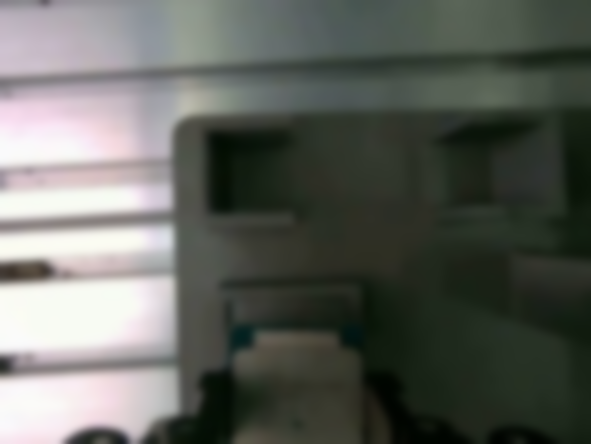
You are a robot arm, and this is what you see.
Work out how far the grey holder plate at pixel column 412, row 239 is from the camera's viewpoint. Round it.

The depth is 8 in.

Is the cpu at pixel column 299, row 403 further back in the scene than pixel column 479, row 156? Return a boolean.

False

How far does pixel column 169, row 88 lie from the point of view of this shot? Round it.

Somewhere near 8 in.

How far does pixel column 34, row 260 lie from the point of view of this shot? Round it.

I'd say 8 in.

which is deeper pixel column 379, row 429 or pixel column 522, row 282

Pixel column 522, row 282 is deeper.

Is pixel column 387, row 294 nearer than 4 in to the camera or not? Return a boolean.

False

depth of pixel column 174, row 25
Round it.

It's about 8 in away.

